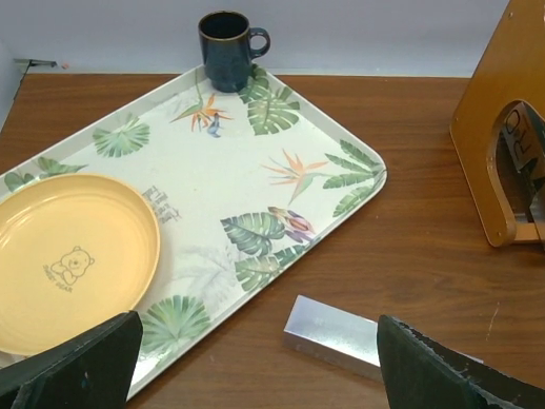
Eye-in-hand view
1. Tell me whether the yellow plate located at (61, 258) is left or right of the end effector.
left
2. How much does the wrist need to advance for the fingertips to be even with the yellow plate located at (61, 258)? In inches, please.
7.9
